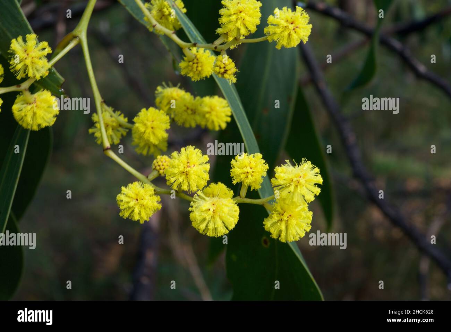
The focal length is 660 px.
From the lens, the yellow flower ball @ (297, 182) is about 11.4 centimeters away.
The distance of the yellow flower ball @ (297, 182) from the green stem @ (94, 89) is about 4.0 centimeters.
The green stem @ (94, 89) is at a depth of 11.9 centimeters.
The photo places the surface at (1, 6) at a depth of 12.4 centimeters.
